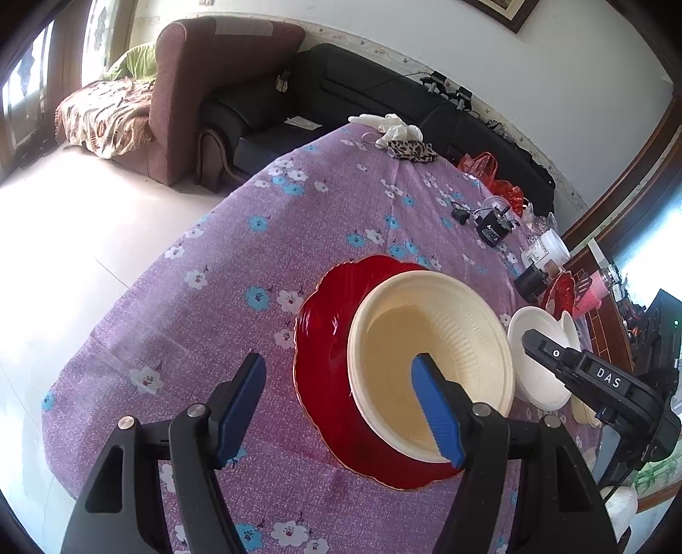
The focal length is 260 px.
1. Distance from camera: which is greater, the point at (342, 173) or the point at (275, 274)? Reply in plain English.
Looks like the point at (342, 173).
2. For this image, determine the depth of the point at (403, 159). Reply in plain English.
Around 514 mm.
3. Work out how far the point at (338, 513) is from the camera's viewpoint. Reply in plain English.
Somewhere near 142 mm.
4. Need to know if the point at (230, 402) is further from the camera than the point at (188, 292). (Y/N)
N
5. What's the distance from my viewpoint to the point at (429, 285)? Reply in plain English.
I'd estimate 203 mm.
6. Roughly how far is the point at (403, 159) from the point at (338, 513) in the actual scene? Reply in plain English.
About 601 mm.
